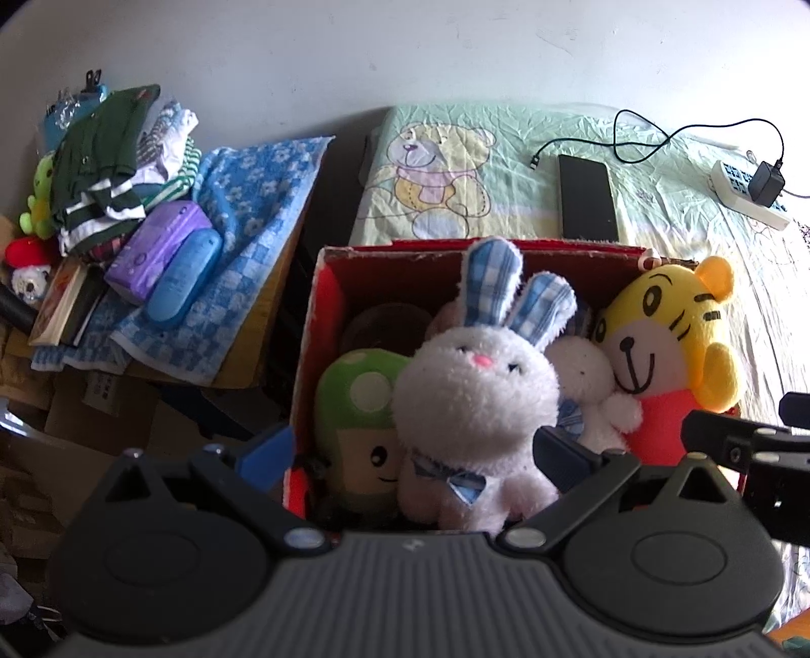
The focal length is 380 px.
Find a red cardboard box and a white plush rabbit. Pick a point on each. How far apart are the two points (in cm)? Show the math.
Red cardboard box: at (353, 279), depth: about 28.0 cm
White plush rabbit: at (474, 396), depth: about 15.0 cm
Difference in the image plane: about 9.8 cm
Depth difference = 28.0 - 15.0 = 13.0 cm
Straight-line distance = sqrt(difference in the image plane^2 + depth difference^2) = sqrt(9.8^2 + 13.0^2) = 16.3 cm
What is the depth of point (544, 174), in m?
0.451
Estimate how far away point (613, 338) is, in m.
0.236
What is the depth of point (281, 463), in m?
0.121
